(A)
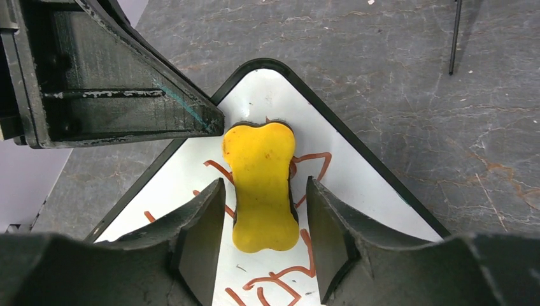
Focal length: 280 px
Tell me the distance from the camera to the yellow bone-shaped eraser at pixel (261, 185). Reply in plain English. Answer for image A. Estimated at 14.3cm.
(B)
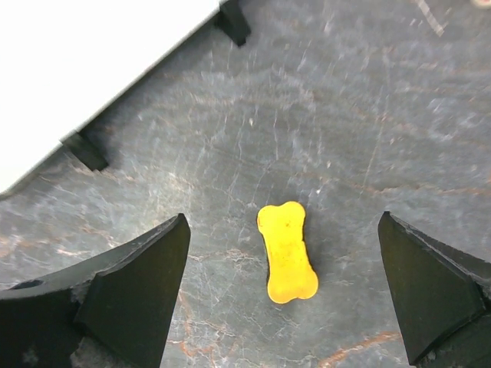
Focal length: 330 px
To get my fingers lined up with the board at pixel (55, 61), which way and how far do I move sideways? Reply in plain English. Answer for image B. It comes to 15.5cm to the left.
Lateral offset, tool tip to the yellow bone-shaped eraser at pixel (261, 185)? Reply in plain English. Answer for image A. About 0.2cm to the left.
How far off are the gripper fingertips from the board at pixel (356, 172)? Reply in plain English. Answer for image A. 5.5cm from the fingertips.
